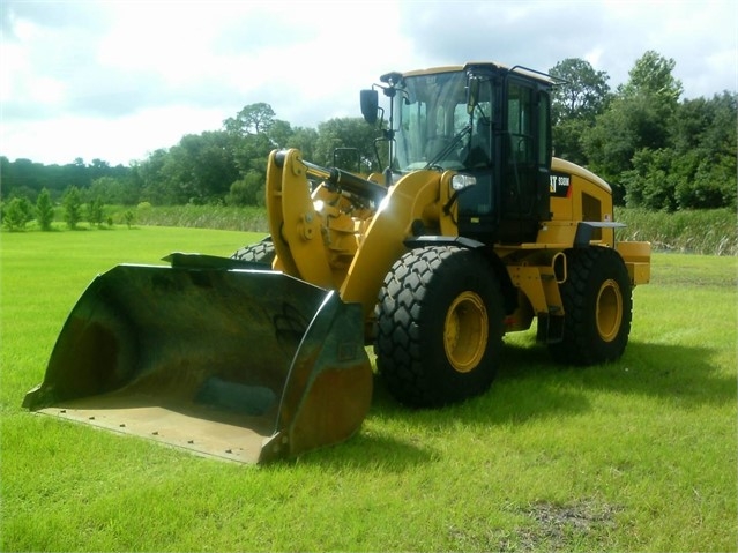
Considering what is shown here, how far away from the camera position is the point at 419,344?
5.36 meters

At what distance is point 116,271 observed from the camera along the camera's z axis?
5719 millimetres

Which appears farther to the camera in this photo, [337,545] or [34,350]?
[34,350]

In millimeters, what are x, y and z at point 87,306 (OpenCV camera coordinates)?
(-1923, 205, 5676)

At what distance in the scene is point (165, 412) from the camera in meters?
5.34

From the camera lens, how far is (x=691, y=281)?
16016mm

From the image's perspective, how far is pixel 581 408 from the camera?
5.86 meters

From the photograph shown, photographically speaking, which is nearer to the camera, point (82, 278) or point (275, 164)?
point (275, 164)

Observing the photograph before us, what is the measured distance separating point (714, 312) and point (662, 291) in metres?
2.65

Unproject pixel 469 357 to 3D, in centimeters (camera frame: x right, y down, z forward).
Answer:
(72, 58, 596)

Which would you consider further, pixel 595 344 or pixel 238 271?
pixel 595 344

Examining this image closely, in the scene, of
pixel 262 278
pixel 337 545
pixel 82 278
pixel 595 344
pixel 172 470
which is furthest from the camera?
pixel 82 278

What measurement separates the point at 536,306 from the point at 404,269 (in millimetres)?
1938

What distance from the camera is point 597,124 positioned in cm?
5391

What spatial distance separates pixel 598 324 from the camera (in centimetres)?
773

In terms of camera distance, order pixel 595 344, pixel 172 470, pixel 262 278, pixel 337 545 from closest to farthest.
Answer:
1. pixel 337 545
2. pixel 172 470
3. pixel 262 278
4. pixel 595 344

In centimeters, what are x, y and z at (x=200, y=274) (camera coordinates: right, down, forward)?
(-111, -2, 547)

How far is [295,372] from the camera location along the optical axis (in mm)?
4496

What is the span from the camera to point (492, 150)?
22.7 feet

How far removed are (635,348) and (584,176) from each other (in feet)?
6.06

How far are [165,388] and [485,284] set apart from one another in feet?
7.77

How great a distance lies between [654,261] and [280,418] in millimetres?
18629

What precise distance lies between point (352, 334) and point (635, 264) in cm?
505
